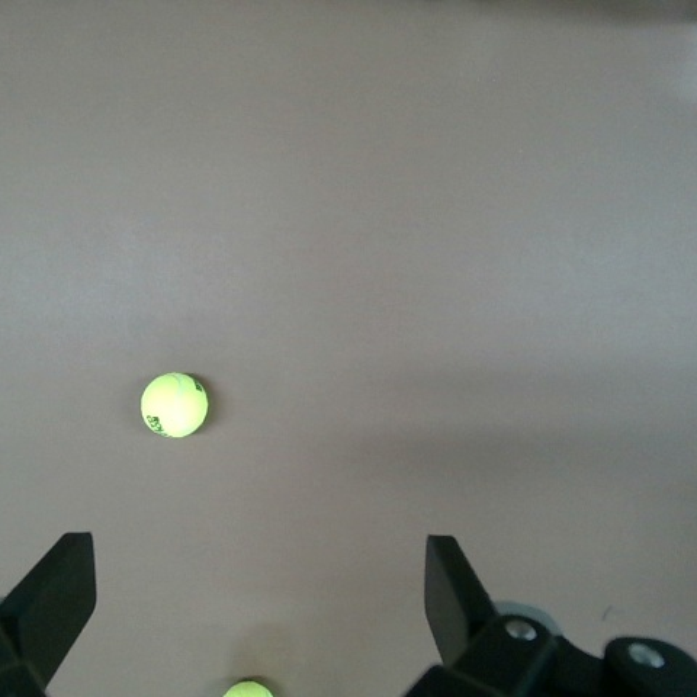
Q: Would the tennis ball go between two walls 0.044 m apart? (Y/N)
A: N
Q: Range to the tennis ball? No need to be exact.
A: 0.57 m
